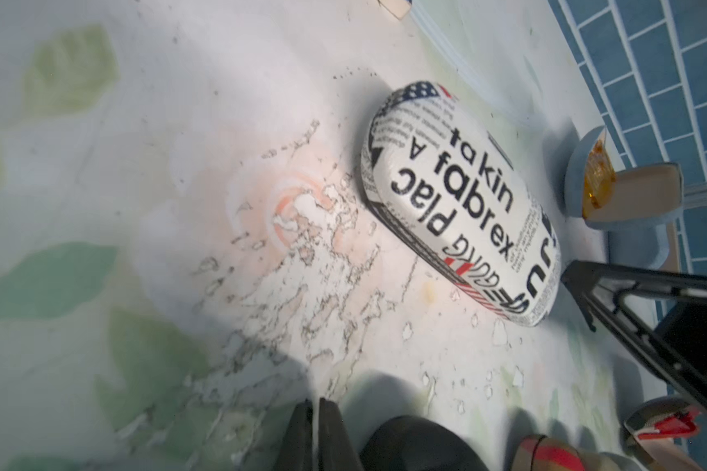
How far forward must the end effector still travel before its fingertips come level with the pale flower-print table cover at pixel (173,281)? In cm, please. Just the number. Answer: 0.7
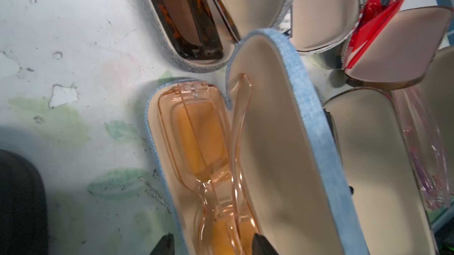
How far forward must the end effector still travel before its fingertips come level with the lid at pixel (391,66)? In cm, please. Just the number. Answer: 11.9
